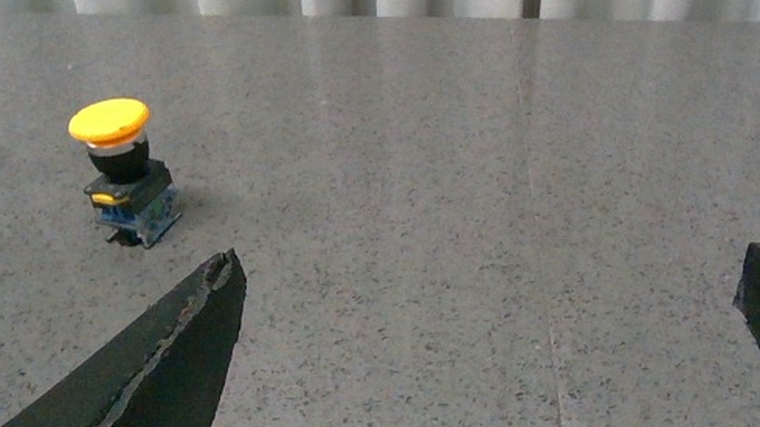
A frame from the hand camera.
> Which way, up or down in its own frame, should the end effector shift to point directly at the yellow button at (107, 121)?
Down.
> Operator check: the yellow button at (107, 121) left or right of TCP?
Left.
